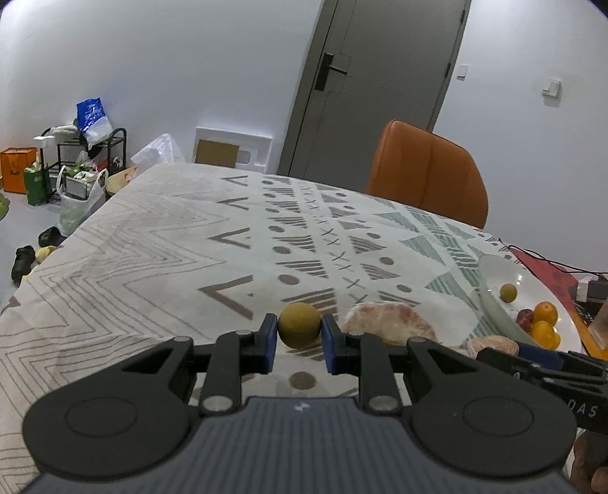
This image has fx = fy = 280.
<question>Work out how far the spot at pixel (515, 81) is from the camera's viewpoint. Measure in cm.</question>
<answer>~84.9 cm</answer>
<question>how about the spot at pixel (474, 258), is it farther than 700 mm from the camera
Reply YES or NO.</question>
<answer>NO</answer>
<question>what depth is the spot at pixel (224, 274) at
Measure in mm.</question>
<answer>~229 mm</answer>
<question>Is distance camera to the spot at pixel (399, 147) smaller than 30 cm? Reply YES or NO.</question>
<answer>NO</answer>
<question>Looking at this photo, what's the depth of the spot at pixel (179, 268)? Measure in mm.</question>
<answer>~222 mm</answer>
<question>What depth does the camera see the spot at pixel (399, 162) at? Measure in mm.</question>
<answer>~686 mm</answer>
